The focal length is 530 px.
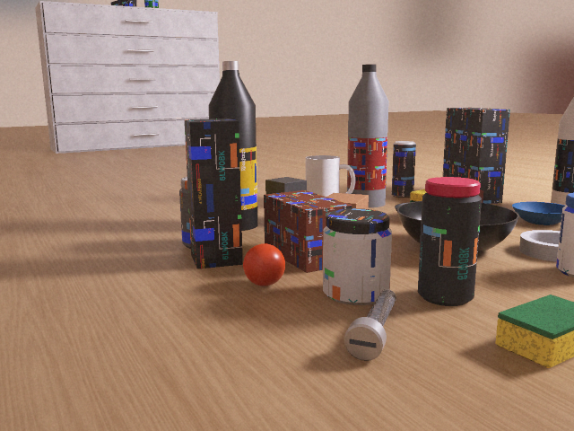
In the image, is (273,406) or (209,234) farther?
(209,234)

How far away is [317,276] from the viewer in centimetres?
75.0

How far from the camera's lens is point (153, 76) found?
251.1cm

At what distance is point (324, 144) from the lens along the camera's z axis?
8.698ft

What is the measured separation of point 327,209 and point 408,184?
57.7cm

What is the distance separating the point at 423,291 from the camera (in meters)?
0.653

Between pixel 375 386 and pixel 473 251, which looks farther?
pixel 473 251

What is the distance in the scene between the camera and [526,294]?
26.64 inches

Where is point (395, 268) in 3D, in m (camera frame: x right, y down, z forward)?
(0.161, 0.077, 0.782)

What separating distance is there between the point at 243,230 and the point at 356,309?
40.9 cm

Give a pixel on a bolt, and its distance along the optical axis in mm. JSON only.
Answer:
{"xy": [369, 330], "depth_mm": 502}

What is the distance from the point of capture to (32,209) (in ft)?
3.941

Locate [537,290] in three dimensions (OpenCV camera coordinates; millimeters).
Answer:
(325, 97, 692)

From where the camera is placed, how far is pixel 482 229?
0.779 meters

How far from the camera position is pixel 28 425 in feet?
1.359

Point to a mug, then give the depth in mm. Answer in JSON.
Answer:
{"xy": [326, 174], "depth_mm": 1159}

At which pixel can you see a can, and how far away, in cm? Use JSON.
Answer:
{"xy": [404, 169], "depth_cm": 127.1}

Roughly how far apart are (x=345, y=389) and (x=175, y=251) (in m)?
0.478

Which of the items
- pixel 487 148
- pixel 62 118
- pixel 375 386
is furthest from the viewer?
pixel 62 118

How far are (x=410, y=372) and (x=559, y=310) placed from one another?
175mm
